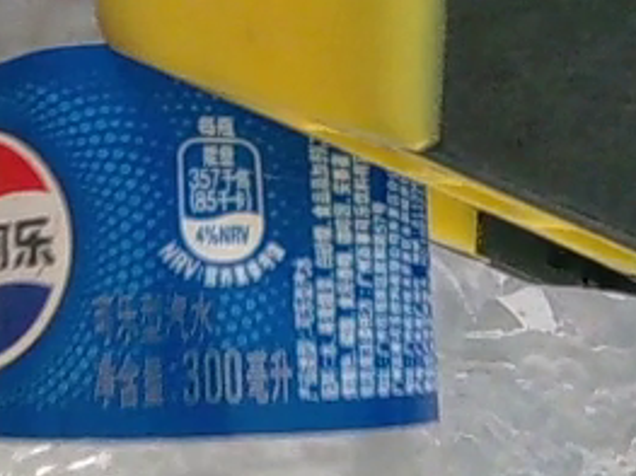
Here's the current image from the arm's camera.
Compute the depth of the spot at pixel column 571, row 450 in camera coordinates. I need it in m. ~0.397 m.
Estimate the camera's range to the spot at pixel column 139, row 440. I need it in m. ~0.089 m.
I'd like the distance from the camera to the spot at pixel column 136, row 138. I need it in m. ~0.092 m.
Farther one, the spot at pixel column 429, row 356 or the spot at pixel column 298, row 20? The spot at pixel column 429, row 356.
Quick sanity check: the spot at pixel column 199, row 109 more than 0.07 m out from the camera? Yes.
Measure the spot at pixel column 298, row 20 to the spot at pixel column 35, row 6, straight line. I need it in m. ~0.034 m.
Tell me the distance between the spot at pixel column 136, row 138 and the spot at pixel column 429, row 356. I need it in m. ~0.041 m.
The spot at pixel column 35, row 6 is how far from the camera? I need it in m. ~0.099 m.
